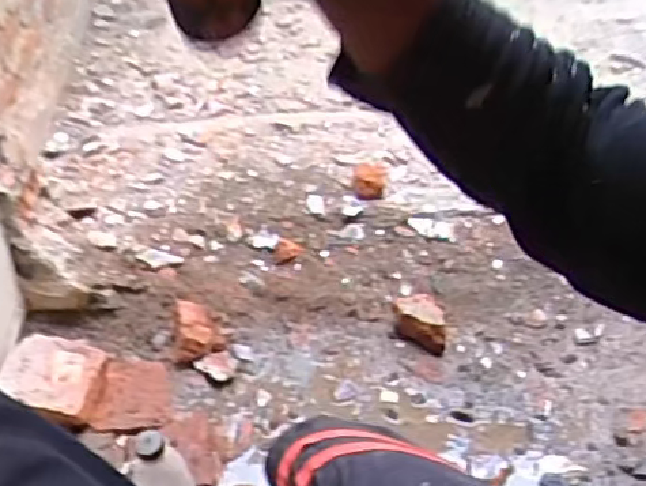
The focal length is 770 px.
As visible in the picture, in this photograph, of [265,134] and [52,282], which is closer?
[52,282]

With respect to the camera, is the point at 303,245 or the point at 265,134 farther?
the point at 265,134

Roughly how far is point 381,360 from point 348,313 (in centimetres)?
10.0

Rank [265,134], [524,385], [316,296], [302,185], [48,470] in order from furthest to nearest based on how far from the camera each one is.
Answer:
[265,134]
[302,185]
[316,296]
[524,385]
[48,470]

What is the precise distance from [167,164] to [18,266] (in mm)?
431

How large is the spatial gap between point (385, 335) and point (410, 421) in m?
0.152

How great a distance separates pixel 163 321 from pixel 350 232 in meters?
0.344

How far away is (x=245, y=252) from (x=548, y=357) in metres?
0.496

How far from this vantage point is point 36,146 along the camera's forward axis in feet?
4.913

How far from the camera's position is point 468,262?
1234 millimetres

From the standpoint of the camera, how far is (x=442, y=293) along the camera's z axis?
1.199 m

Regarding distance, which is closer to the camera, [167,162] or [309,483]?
[309,483]

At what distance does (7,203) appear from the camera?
104.1 cm

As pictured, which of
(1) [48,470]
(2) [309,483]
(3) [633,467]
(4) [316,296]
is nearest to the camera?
(1) [48,470]

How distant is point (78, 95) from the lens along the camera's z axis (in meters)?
1.645

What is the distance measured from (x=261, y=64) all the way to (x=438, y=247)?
0.722m

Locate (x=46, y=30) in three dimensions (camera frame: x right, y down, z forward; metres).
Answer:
(-0.581, -0.446, 1.623)

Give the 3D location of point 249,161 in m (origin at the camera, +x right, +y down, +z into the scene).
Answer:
(-0.138, -0.154, 1.454)

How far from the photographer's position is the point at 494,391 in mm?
1070

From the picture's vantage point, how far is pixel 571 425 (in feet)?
3.357

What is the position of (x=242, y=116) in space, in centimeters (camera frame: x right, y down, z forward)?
(-16.5, -25.9, 158.6)

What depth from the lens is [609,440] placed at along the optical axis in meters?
1.007

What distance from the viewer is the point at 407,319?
1.137 metres
